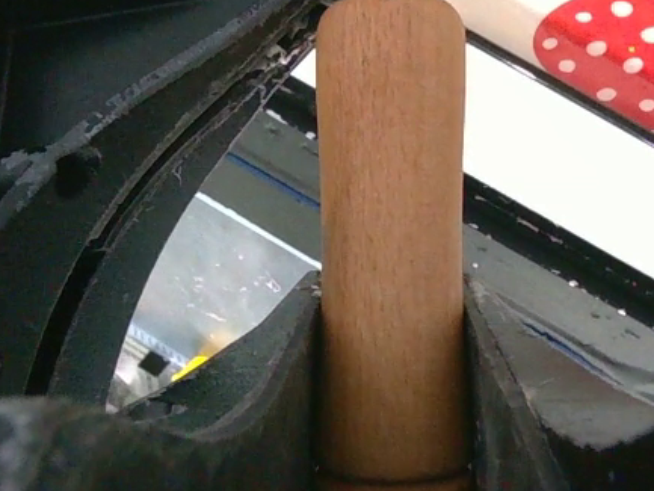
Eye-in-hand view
> the depth at the surface at (379,435)? [centimetres] Number only.
10.6
> What's the straight distance from the surface at (635,367) over to the surface at (443,413)? [centimetres] Number only.
33.4
> Find the distance between the surface at (304,460) and the camera. [centimetres] Number only.
9.5
> Let me know the depth of the surface at (443,413). [centimetres] Number only.
10.7
> how far away is the surface at (360,70) from the camera in this shot
[centimetres] Number only.
10.5
